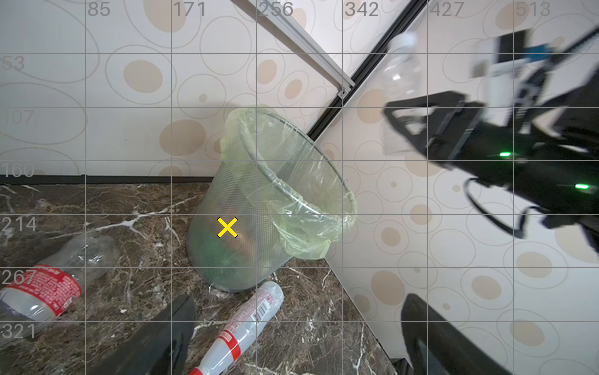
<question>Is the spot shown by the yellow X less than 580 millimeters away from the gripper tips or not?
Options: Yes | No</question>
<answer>Yes</answer>
